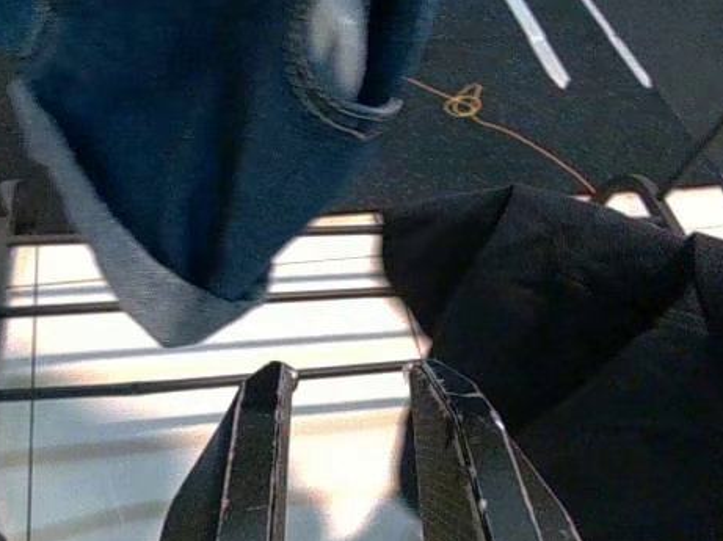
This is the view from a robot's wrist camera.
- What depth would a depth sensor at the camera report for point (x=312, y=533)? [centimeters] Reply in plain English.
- I'd estimate 79.9 cm.
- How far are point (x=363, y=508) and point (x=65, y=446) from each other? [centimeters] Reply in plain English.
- About 39.0 cm.
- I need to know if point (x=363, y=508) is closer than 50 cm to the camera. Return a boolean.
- false
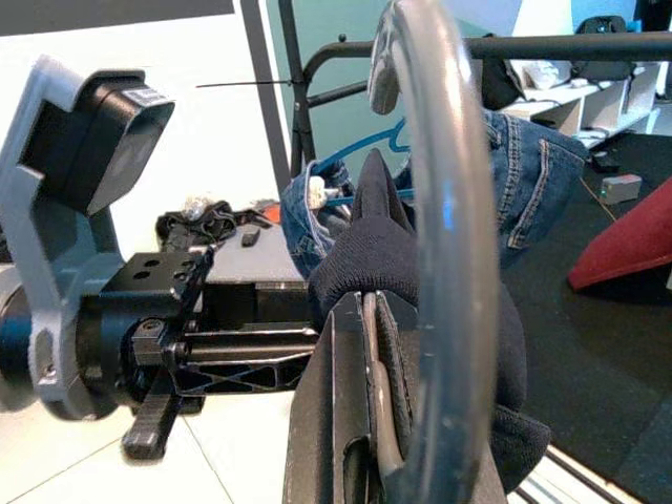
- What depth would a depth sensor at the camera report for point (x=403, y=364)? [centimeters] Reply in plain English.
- I'd estimate 7.3 cm.
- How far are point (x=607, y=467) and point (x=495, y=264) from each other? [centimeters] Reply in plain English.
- About 118.3 cm.
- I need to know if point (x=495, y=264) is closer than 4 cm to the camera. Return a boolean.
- false
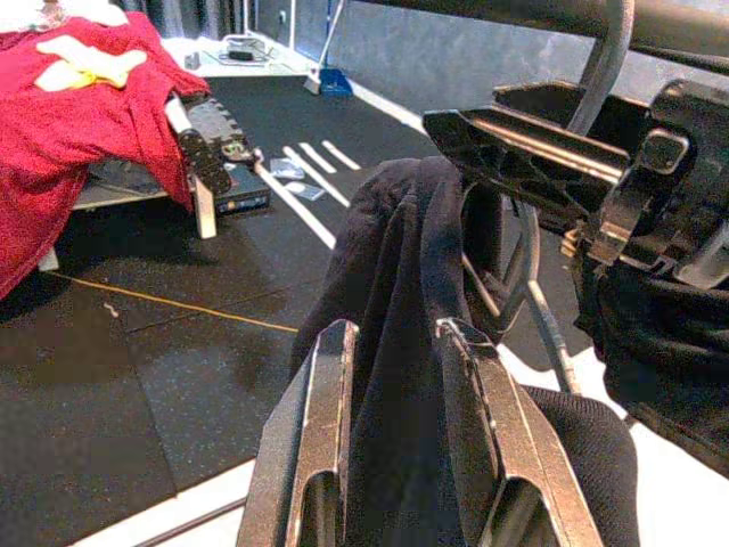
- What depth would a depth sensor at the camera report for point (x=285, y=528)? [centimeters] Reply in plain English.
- I'd estimate 6.1 cm.
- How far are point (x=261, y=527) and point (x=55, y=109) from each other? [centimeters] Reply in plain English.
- About 124.7 cm.
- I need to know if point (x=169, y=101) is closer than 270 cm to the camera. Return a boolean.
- true
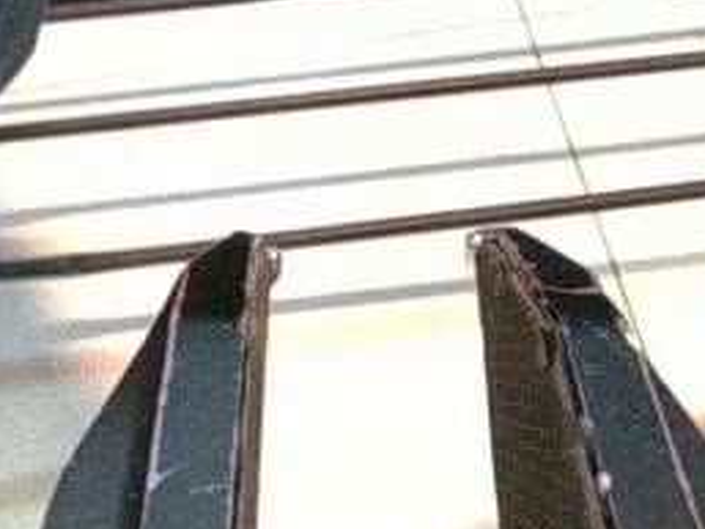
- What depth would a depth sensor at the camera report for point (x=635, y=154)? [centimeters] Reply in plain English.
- I'd estimate 93.5 cm.
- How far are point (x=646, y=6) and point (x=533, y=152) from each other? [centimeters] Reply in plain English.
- About 19.2 cm.
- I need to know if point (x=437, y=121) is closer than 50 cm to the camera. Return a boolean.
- false
